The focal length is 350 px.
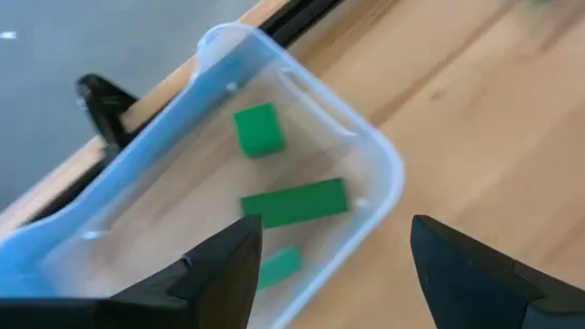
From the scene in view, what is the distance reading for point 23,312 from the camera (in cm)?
3.5

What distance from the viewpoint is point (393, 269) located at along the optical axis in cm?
25.2

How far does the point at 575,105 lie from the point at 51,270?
16.59 inches

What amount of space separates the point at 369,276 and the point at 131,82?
1215 mm

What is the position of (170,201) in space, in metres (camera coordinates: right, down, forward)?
(-0.092, 0.028, 0.269)

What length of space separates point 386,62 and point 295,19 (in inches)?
3.11

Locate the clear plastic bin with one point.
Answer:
(384, 169)

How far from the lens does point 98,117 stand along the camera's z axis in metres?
0.24

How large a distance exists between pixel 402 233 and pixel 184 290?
0.22m

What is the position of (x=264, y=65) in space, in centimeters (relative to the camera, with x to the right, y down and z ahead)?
(-2.2, -7.7, 27.3)

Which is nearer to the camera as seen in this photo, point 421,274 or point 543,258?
point 421,274

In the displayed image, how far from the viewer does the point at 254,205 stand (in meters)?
0.25

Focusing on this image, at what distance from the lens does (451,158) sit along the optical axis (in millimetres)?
260

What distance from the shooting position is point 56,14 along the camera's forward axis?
1291 millimetres

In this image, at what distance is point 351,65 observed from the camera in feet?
0.91

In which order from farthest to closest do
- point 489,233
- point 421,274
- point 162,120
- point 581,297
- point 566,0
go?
point 566,0 → point 489,233 → point 162,120 → point 421,274 → point 581,297

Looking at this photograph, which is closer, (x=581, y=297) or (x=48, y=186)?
(x=581, y=297)

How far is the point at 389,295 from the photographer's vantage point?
9.83 inches
